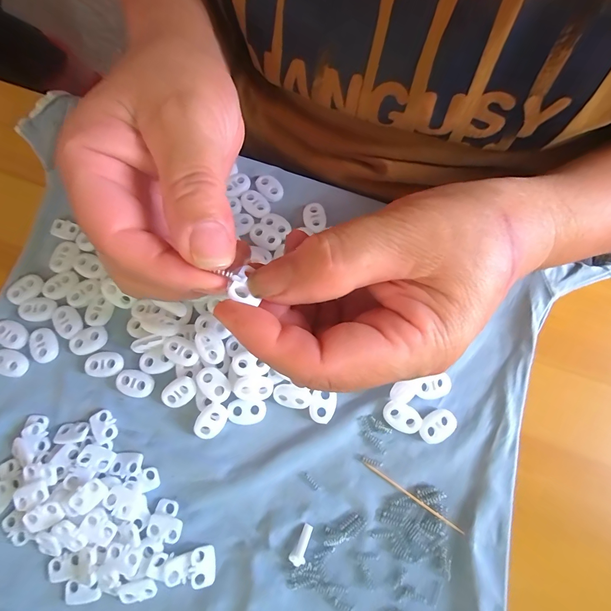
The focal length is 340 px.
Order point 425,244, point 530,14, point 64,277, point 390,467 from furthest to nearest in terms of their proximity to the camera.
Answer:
point 64,277 > point 390,467 > point 530,14 > point 425,244

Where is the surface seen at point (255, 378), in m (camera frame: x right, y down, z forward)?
(-0.029, 0.042, 0.197)

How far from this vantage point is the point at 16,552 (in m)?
0.186

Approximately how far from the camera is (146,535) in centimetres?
18.4

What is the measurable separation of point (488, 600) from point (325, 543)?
0.087 m

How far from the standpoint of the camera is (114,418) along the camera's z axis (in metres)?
0.202

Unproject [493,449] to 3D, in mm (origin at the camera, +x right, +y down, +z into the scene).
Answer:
(108, 83, 195)

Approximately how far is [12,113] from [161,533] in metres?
0.368

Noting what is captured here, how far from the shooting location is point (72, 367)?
0.212 meters

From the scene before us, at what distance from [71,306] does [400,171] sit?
9.13 inches

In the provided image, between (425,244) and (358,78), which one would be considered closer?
(425,244)

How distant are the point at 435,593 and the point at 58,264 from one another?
0.295 metres

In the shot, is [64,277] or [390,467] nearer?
[390,467]

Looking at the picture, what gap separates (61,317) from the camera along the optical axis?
0.704 ft

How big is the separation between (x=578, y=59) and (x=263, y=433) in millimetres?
237

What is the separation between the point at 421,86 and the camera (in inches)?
6.74

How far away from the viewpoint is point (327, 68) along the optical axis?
18.5 centimetres

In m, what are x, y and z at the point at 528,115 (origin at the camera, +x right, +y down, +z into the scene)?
(0.114, -0.098, 0.175)

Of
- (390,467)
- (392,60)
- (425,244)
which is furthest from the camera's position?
(390,467)

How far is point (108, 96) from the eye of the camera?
0.122 m

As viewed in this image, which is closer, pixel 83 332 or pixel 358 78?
pixel 358 78

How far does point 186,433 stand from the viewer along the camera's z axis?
20.1 cm

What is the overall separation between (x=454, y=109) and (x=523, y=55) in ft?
0.112
